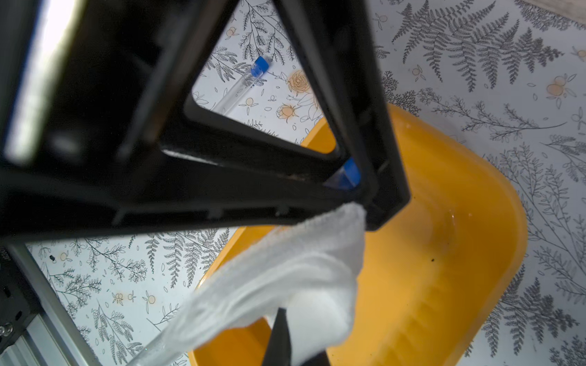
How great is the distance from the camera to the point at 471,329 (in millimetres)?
147

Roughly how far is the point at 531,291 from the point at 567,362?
2.06 inches

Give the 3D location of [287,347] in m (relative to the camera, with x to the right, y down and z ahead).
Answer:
(-0.002, 0.047, 0.072)

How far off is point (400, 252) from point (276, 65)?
0.781 ft

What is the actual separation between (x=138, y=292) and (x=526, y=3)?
0.507m

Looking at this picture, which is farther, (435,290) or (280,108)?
(280,108)

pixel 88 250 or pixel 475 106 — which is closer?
pixel 475 106

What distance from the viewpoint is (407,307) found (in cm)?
21.0

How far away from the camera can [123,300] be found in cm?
26.2

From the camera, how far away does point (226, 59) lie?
29.8cm

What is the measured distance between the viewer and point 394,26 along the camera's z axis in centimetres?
26.7

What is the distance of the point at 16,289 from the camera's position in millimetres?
279

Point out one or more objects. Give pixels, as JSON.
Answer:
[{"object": "white cloth", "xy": [302, 269]}]

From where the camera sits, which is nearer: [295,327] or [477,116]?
[295,327]

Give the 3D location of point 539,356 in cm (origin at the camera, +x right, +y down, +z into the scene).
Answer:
(20.2, 13.3, 19.1)

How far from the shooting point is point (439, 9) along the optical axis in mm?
262

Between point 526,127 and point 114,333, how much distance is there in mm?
469

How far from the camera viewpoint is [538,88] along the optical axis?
0.751 feet
